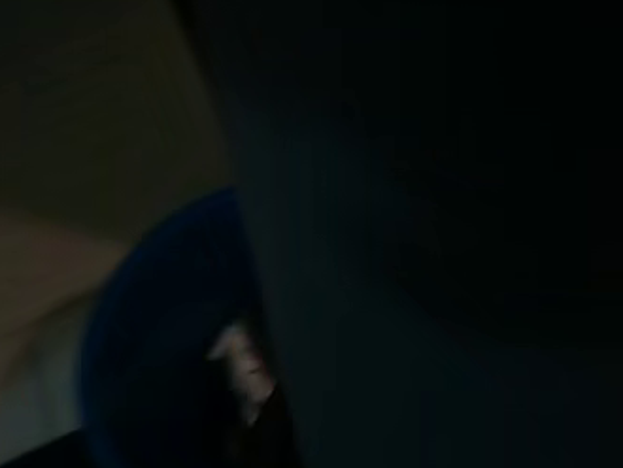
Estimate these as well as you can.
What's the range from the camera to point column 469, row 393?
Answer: That's 4.8 cm.
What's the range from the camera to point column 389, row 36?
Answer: That's 4.5 cm.
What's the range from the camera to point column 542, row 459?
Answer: That's 4.9 cm.
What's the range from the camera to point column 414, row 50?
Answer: That's 4.4 cm.
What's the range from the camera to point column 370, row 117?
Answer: That's 4.7 cm.
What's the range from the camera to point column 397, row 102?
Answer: That's 4.5 cm.
